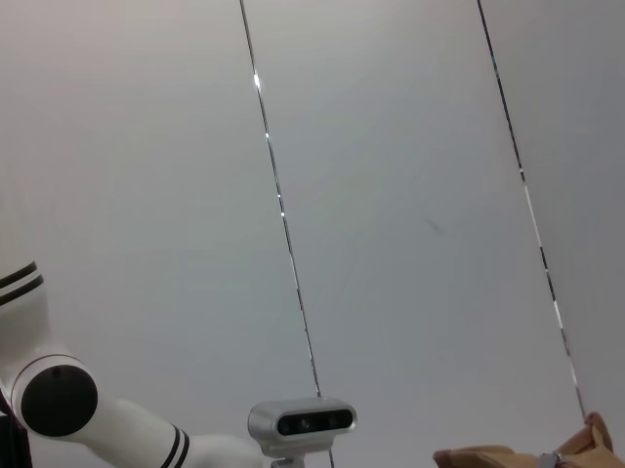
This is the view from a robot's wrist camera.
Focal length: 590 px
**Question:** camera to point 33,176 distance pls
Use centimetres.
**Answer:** ~83.9 centimetres.

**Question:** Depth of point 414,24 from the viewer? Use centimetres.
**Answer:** ~101.2 centimetres.

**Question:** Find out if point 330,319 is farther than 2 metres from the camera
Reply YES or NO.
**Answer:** NO.

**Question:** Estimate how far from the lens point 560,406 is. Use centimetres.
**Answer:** ~94.2 centimetres.

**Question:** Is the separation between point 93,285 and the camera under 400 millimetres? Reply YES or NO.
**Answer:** NO.

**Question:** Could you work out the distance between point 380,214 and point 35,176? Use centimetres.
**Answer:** ~50.9 centimetres.

